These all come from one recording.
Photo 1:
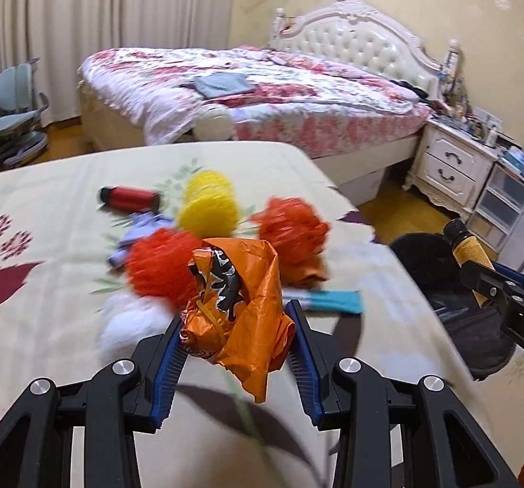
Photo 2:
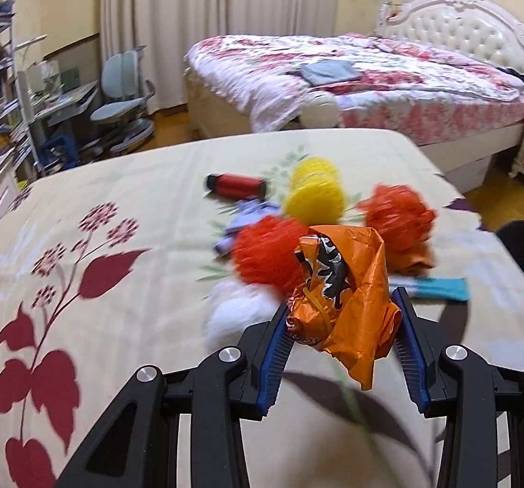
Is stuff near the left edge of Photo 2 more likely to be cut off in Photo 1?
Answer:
yes
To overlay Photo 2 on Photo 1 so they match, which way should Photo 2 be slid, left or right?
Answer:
left
